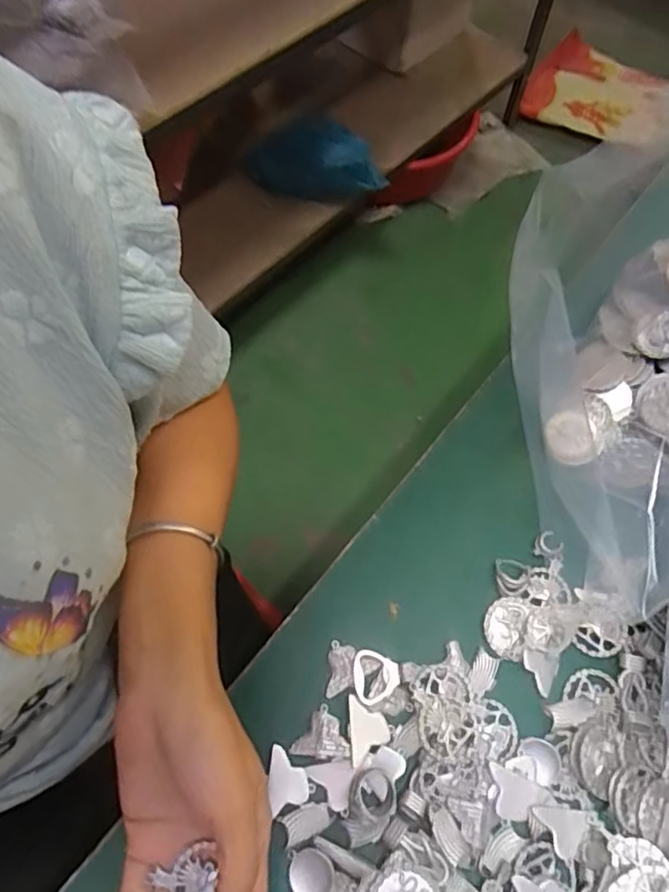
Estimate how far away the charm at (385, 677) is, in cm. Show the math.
Endpoints: (369, 649), (369, 707)
True span ≈ 3.4 cm
Apparent span = 707 − 649 = 58 px
Focal length ≈ 590 px
Depth = focal length × true span ÷ apparent span = 590 × 3.4 ÷ 58 = 34.6 cm
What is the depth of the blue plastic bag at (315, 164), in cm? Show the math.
Endpoints: (243, 172), (381, 172)
True span ≈ 28.4 cm
Apparent span = 381 − 243 = 138 px
Depth = focal length × true span ÷ apparent span = 590 × 28.4 ÷ 138 = 121.4 cm
